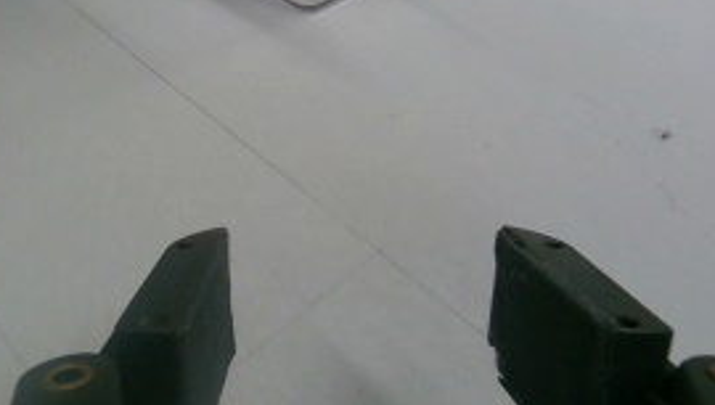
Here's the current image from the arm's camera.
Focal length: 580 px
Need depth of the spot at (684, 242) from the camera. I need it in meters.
0.181

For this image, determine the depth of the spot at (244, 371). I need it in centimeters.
14.0

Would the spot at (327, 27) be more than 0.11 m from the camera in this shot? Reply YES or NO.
YES

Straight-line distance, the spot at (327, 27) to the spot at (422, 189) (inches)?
3.7

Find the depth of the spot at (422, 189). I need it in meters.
0.187

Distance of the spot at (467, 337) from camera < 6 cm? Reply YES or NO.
NO

